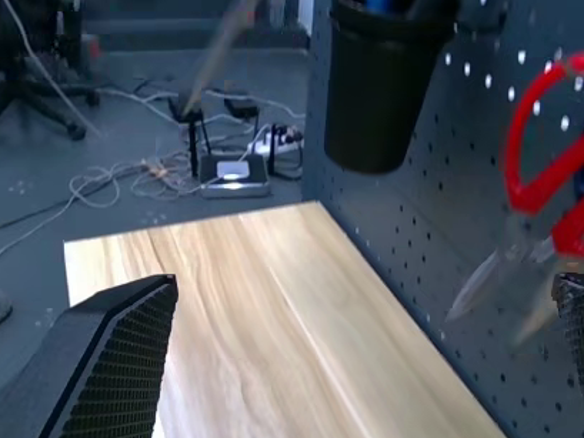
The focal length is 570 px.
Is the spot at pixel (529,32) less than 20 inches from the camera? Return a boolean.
true
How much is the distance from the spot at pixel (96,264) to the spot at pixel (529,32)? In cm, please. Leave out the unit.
41.9
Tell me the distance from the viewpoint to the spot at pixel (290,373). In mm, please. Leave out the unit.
439
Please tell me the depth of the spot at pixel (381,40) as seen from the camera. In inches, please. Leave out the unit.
12.8
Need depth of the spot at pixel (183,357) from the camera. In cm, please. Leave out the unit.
44.9
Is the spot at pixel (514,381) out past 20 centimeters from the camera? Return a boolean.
true
